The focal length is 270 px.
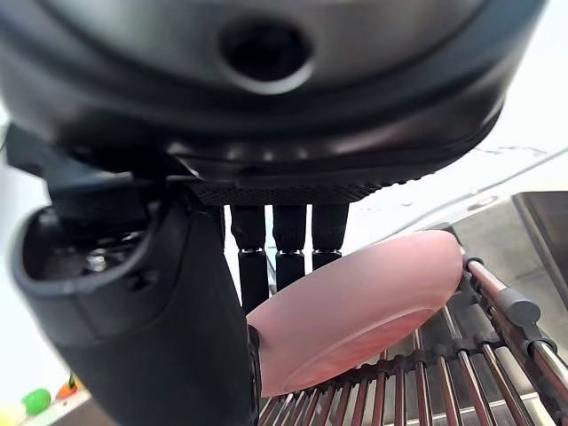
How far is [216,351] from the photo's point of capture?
0.068 meters

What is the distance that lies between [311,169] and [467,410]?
14.7 centimetres

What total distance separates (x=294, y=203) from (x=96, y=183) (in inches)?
2.24

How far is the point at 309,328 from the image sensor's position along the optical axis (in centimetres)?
11.9

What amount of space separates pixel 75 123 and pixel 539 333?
0.165 meters

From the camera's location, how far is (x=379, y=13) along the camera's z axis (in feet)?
0.128

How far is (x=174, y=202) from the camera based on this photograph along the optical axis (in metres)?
0.059

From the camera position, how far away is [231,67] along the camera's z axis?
42mm

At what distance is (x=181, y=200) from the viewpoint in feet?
0.199

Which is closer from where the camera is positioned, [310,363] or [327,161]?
[327,161]

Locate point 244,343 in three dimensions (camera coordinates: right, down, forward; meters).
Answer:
(-0.012, 0.037, 0.081)

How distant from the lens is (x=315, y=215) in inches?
5.04

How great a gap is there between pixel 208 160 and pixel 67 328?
4.2 centimetres

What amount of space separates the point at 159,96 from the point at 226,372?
0.068 m

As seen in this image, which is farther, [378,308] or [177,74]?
[378,308]

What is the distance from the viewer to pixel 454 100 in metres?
0.048

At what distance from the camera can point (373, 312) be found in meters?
0.119

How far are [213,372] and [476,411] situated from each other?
0.131 metres

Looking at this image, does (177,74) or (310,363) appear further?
(310,363)

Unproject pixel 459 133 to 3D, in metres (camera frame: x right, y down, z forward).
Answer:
(0.035, -0.018, 0.053)

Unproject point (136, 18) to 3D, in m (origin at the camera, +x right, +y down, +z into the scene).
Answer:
(-0.021, -0.029, 0.038)
